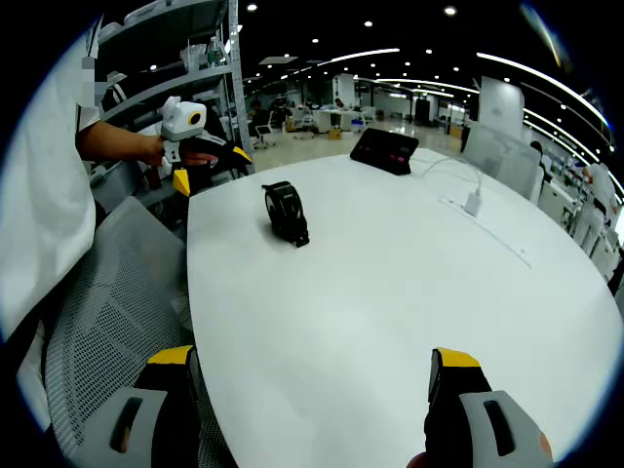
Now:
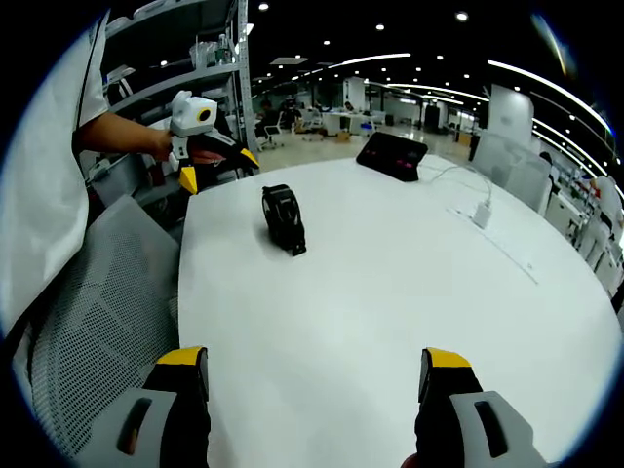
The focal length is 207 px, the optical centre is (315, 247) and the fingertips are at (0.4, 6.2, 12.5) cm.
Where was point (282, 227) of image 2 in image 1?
[284, 221]
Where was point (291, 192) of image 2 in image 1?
[292, 188]
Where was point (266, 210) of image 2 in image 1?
[270, 205]
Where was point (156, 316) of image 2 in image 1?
[164, 314]
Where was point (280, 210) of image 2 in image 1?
[284, 205]
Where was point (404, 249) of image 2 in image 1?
[401, 238]
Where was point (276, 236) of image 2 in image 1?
[279, 230]
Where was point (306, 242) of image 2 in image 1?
[308, 234]
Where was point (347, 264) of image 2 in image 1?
[348, 254]
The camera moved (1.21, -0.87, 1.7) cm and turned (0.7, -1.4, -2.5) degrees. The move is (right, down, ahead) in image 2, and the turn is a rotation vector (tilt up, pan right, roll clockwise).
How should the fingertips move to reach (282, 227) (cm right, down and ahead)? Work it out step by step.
Same point in image 1: (284, 221)
Lens distortion: small
Corrected for the turn = (284, 221) rotated by (-0.7, 1.4, 2.5) degrees = (290, 222)
Disparity in x = 290 - 282 = 8 px, too small to triangulate
Estimated depth ≈ 30.1 cm
Right of the camera = (x - centre x) · depth / focal length = (282 - 315) · 30.1 / 207 = -4.8 cm
Down from the camera = (y - centre y) · depth / focal length = (227 - 247) · 30.1 / 207 = -2.9 cm
Offset = (right, down, depth) - fingertips = (-4.8, -2.9, 30.1) - (0.4, 6.2, 12.5) = (-5.2, -9.1, 17.6) cm
Between the fingers? no
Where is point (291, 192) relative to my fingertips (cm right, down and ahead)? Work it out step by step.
Same point in image 1: (292, 188)
Lens distortion: small
Corrected for the turn = (292, 188) rotated by (-0.7, 1.4, 2.5) degrees = (300, 190)
Disparity in x = 300 - 291 = 9 px, too small to triangulate
Estimated depth ≈ 31.0 cm
Right of the camera ≈ -3.7 cm
Down from the camera ≈ -8.5 cm
Offset = (right, down, depth) - fingertips = (-3.7, -8.5, 31.0) - (0.4, 6.2, 12.5) = (-4.1, -14.7, 18.5) cm
Between the fingers? no
